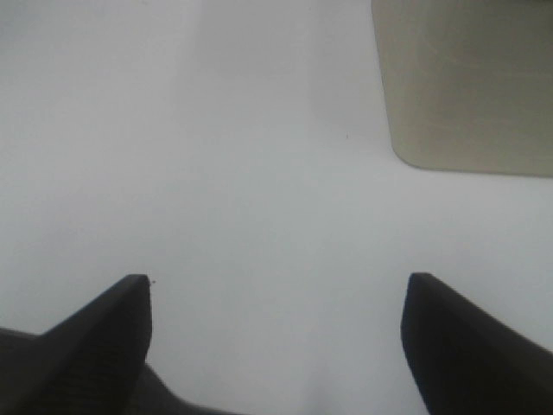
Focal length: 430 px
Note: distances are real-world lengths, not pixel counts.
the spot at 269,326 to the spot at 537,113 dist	28.2 cm
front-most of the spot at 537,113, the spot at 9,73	the spot at 537,113
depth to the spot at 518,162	41.6 cm
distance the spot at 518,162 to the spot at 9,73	54.7 cm
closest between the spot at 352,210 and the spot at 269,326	the spot at 269,326
